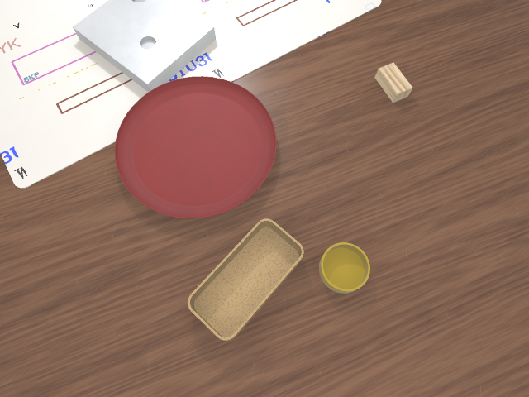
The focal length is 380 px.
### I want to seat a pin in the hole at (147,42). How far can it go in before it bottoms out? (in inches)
0.3 in

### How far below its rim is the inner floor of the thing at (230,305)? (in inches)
1.1 in

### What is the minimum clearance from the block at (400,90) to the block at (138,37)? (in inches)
10.8 in

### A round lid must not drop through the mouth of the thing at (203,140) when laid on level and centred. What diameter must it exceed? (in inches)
9.1 in

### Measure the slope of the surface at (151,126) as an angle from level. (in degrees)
0°

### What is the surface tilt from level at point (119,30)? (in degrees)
0°

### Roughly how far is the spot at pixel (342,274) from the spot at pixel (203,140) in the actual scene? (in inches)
10.9 in

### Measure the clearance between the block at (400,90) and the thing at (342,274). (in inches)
9.9 in

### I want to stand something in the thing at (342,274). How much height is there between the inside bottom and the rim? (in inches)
0.7 in

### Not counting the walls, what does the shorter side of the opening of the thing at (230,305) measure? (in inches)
2.6 in

